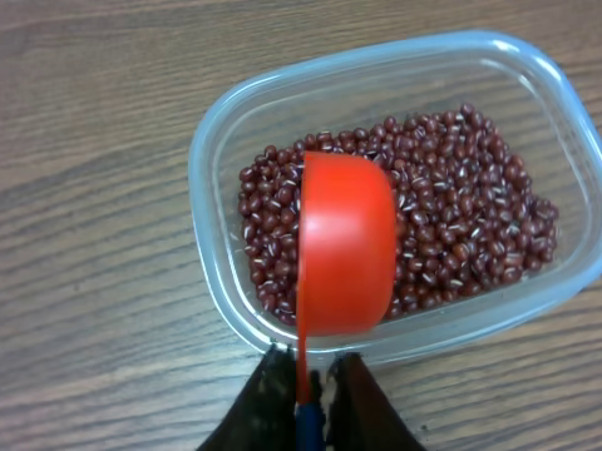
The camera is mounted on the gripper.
Am I, at my fingertips, closer than 20 centimetres to the beans located at (464, 213)?
=> yes
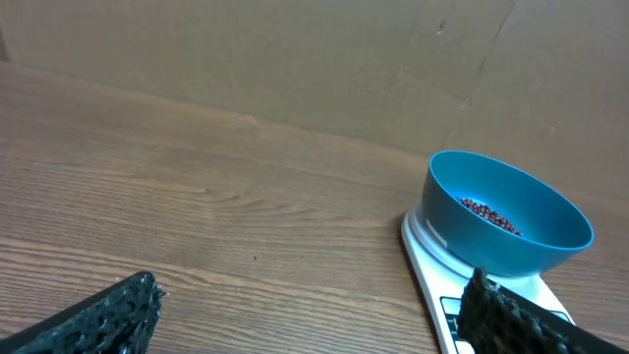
Am I, at my fingertips, closer than 20 centimetres to the bowl located at (506, 215)?
=> no
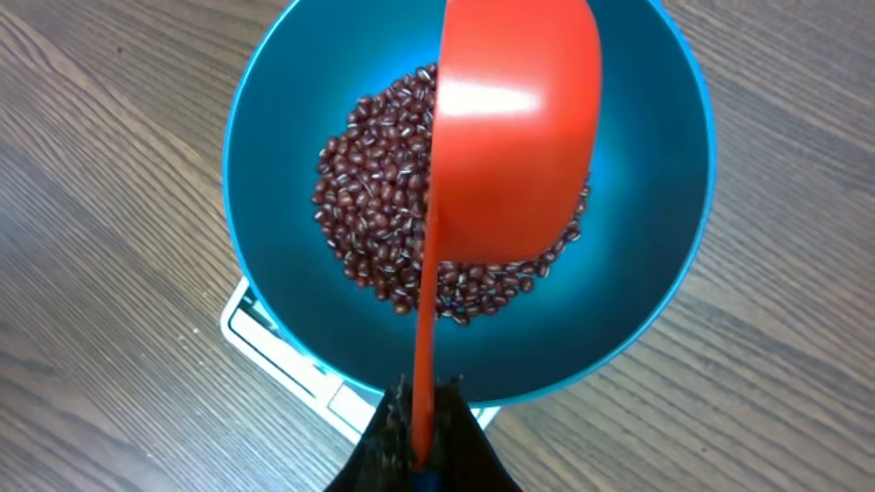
Am I, at my fingertips, closer than 10 centimetres to the orange-red scoop located at (518, 137)?
=> yes
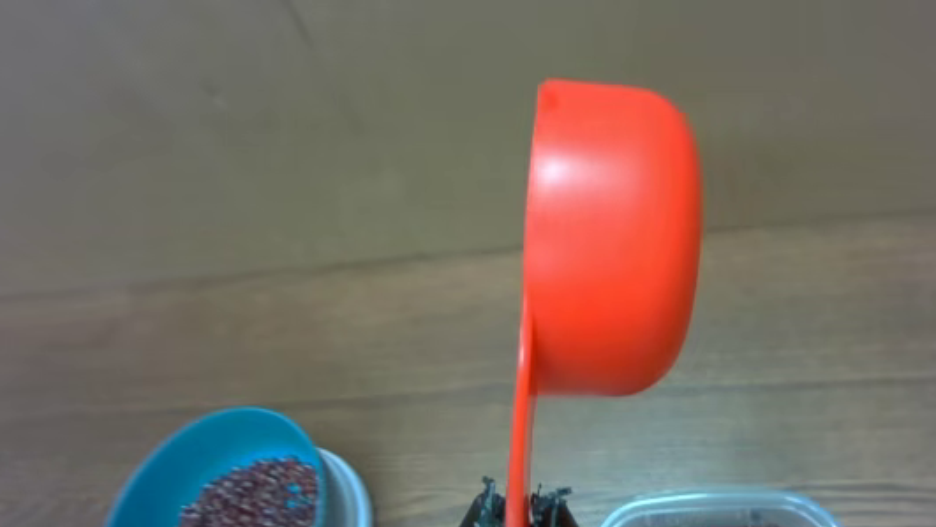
Am I, at my fingertips, closer than 2 centimetres to the orange-red scoop located at (612, 247)?
=> no
